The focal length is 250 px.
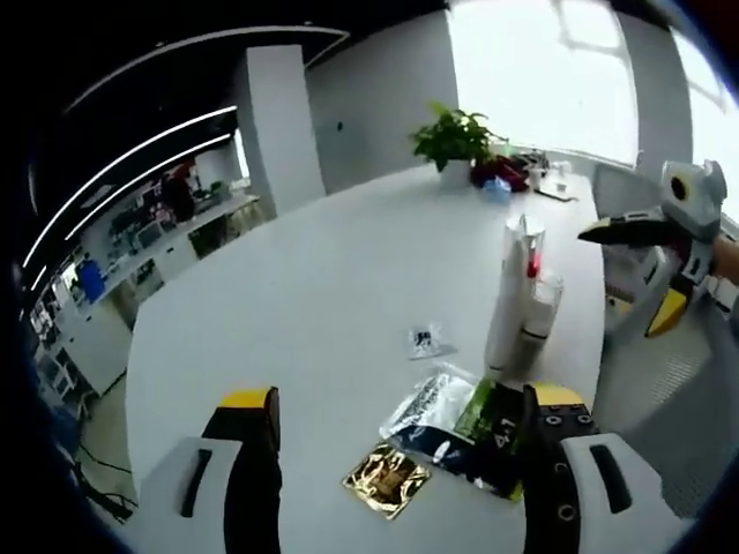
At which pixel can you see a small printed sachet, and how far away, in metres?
(427, 341), 0.319 metres

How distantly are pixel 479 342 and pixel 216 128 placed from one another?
564.1 cm

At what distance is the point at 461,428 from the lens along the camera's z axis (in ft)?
0.685

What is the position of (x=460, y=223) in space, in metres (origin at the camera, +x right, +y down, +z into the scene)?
(0.181, -0.165, 0.632)

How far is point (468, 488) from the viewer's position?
0.156m

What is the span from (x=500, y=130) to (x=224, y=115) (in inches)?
194.63

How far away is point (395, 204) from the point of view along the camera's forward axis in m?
0.838

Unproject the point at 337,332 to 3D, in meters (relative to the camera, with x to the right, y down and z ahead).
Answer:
(-0.083, 0.073, 0.354)

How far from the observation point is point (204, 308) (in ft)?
1.518

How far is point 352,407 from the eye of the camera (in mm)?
250

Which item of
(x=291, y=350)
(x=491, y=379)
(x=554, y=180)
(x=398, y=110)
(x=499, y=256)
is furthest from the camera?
(x=398, y=110)

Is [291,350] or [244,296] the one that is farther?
[244,296]

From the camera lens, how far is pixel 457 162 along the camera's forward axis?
864mm

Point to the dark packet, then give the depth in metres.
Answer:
[462, 427], 0.209 metres

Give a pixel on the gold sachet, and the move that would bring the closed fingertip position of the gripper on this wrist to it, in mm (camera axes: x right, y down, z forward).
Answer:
(387, 478), offset (-3, 133, 53)

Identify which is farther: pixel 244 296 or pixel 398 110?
pixel 398 110

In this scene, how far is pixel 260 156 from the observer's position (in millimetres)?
2032

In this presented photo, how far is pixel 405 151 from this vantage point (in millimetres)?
2386

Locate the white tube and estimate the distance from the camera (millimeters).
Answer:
(509, 293), 172 millimeters

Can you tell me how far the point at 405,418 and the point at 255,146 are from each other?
9.176ft

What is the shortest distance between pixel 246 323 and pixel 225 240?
2861 millimetres
